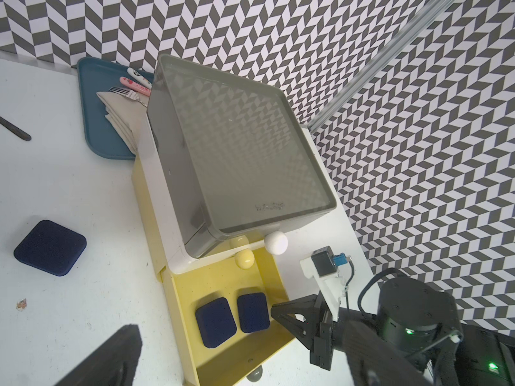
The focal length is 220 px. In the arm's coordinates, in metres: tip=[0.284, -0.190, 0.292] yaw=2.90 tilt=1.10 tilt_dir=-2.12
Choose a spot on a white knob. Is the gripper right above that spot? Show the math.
White knob: pixel (276, 242)
Spot straight below the gripper: (130, 342)
Error right in the image ~ 0.119 m
Error up in the image ~ 0.098 m
Image right, in the arm's axes = (cos(yaw), sin(yaw)) = (cos(2.90), sin(2.90)) = (-0.971, 0.239)
Image up, in the arm's axes = (-sin(yaw), cos(yaw)) = (-0.239, -0.971)
Move = error right * image right + error up * image up = 0.119 * (-0.971, 0.239) + 0.098 * (-0.239, -0.971) = (-0.139, -0.067) m
Target = tip + move = (0.284, -0.190) + (-0.139, -0.067) = (0.145, -0.257) m
Distance to move = sqrt((-0.139)**2 + (-0.067)**2) = 0.154 m
Lined up (within 0.02 m)? 0.154 >= 0.02, so no
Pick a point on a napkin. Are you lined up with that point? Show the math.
Napkin: pixel (126, 111)
Spot straight below the gripper: (130, 342)
Error right in the image ~ -0.093 m
Error up in the image ~ 0.349 m
Image right, in the arm's axes = (cos(yaw), sin(yaw)) = (cos(2.90), sin(2.90)) = (-0.971, 0.239)
Image up, in the arm's axes = (-sin(yaw), cos(yaw)) = (-0.239, -0.971)
Move = error right * image right + error up * image up = -0.093 * (-0.971, 0.239) + 0.349 * (-0.239, -0.971) = (0.007, -0.361) m
Target = tip + move = (0.284, -0.190) + (0.007, -0.361) = (0.291, -0.551) m
Distance to move = sqrt(0.007**2 + (-0.361)**2) = 0.361 m
Lined up (within 0.02 m)? 0.361 >= 0.02, so no
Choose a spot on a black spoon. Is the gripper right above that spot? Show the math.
Black spoon: pixel (17, 132)
Spot straight below the gripper: (130, 342)
Error right in the image ~ -0.217 m
Error up in the image ~ 0.249 m
Image right, in the arm's axes = (cos(yaw), sin(yaw)) = (cos(2.90), sin(2.90)) = (-0.971, 0.239)
Image up, in the arm's axes = (-sin(yaw), cos(yaw)) = (-0.239, -0.971)
Move = error right * image right + error up * image up = -0.217 * (-0.971, 0.239) + 0.249 * (-0.239, -0.971) = (0.151, -0.294) m
Target = tip + move = (0.284, -0.190) + (0.151, -0.294) = (0.435, -0.484) m
Distance to move = sqrt(0.151**2 + (-0.294)**2) = 0.331 m
Lined up (within 0.02 m)? 0.331 >= 0.02, so no
